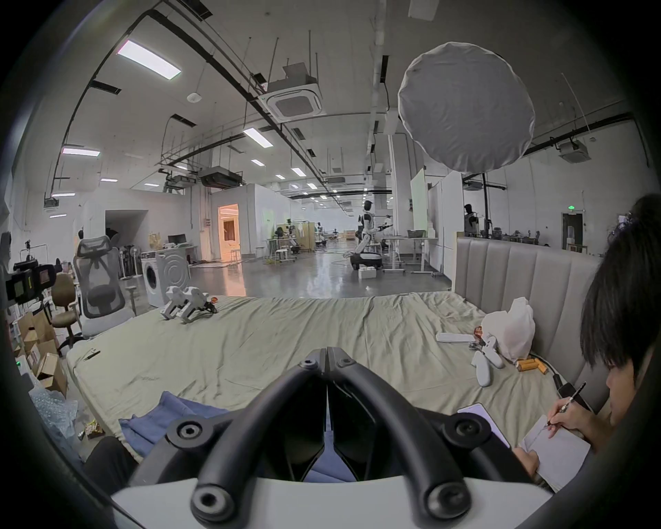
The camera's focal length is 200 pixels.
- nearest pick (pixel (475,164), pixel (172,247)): pixel (475,164)
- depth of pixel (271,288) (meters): 3.42
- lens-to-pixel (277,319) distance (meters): 0.92
